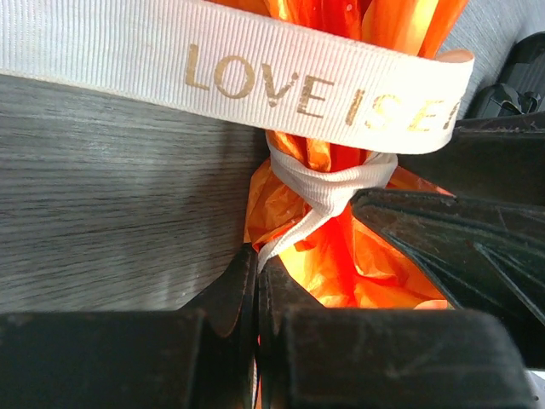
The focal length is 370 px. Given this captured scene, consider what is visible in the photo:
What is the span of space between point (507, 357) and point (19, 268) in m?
0.11

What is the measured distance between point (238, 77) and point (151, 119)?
0.04 m

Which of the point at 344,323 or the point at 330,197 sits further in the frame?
the point at 330,197

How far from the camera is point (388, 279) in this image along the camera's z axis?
15.4cm

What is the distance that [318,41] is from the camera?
0.08m

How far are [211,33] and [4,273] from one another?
0.263 feet

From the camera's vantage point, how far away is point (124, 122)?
0.10m

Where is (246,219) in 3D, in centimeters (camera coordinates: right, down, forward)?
(-1.1, 0.6, 15.1)

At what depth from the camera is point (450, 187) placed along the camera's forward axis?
139 millimetres

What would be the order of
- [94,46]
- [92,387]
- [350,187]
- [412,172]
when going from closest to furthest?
[92,387], [94,46], [350,187], [412,172]

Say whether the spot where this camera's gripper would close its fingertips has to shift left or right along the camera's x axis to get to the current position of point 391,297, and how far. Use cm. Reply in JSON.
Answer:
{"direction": "right", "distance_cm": 5.6}

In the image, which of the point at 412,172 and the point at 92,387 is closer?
the point at 92,387

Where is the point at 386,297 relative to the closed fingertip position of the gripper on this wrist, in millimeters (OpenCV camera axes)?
(54, 19, 3)

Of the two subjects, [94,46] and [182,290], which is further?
[182,290]

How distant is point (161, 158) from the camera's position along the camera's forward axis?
118mm

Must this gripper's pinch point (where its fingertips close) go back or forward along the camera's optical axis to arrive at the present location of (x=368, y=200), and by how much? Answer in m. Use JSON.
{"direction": "back", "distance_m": 0.034}

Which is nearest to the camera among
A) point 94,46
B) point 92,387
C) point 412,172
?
point 92,387

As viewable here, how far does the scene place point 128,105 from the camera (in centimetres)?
10.3

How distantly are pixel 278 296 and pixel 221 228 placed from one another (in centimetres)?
6.8

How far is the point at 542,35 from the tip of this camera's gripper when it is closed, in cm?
46.2

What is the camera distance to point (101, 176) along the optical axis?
10.4 cm

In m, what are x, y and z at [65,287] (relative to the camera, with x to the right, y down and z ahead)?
(-0.062, 0.025, 0.107)

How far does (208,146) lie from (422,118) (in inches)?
2.85

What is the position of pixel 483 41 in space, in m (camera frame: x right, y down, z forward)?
(0.192, -0.148, 0.337)

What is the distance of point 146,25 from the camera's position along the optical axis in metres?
0.08

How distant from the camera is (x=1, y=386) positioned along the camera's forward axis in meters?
0.03

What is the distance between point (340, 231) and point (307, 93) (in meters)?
0.07
